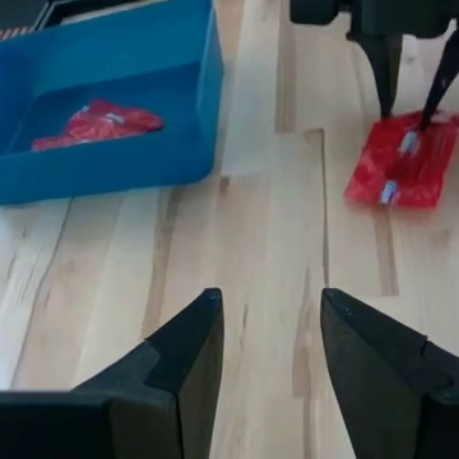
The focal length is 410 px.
the blue bin at column 134, row 58 side-to-side offset from the fingertips: Left by 122 mm
the red packet at column 398, row 179 lateral side vs the fingertips: Right
Cam view up-or-down from the gripper axis for the blue bin at column 134, row 58: Up
the red packet at column 398, row 179 distance along gripper axis: 201 mm
the blue bin at column 134, row 58 forward separation from fingertips along the gripper's axis: 389 mm
